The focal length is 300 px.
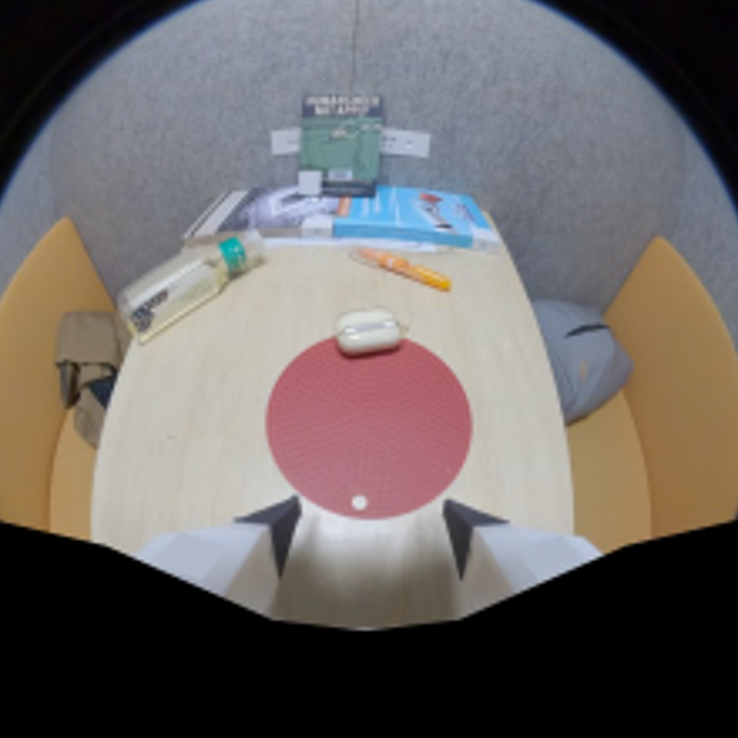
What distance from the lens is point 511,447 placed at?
232mm

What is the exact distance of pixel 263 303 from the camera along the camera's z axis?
1.039ft

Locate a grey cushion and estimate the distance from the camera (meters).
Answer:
[582,353], 0.464 meters

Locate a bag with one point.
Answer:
[85,374]

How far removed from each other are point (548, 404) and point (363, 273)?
26.5cm

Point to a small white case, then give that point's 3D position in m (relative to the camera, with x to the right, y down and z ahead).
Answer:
[367,333], at (-0.001, -0.031, 0.260)

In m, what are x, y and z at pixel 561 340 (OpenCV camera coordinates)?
(0.381, -0.056, 0.487)

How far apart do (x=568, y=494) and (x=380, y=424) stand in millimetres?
191

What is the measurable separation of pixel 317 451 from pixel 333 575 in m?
0.098

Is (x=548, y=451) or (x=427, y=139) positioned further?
(x=427, y=139)

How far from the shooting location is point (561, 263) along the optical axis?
0.600 metres

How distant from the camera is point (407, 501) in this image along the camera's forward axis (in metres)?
0.202

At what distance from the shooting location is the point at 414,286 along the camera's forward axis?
0.347 meters

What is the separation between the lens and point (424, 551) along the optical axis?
0.181m

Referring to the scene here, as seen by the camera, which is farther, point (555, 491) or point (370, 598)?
point (555, 491)

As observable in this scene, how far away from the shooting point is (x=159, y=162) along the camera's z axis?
0.374 m

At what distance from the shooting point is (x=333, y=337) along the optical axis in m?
0.286

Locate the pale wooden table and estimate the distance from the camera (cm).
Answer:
(176, 444), 21.4 cm

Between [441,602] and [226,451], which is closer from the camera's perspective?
[441,602]

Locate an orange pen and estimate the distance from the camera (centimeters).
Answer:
[404, 270], 34.4 centimeters

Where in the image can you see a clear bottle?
(189, 286)

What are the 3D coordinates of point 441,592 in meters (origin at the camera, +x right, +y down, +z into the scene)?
(0.053, 0.163, 0.162)

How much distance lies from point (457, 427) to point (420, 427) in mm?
32
